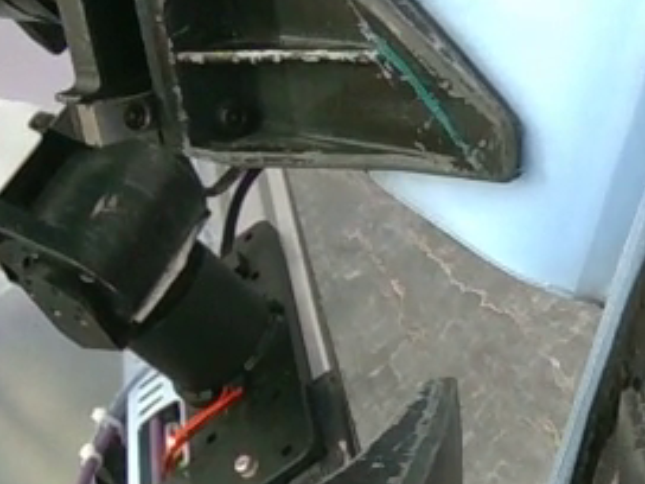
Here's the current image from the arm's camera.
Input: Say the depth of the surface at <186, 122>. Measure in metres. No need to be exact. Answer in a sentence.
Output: Along the camera's viewing axis, the surface at <186, 122> is 0.24 m out.
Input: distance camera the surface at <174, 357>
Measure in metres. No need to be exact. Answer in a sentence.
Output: The camera depth at the surface at <174, 357> is 0.52 m.
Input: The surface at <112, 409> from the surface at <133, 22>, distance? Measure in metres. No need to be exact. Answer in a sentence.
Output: The distance separating the surface at <112, 409> and the surface at <133, 22> is roughly 0.39 m.
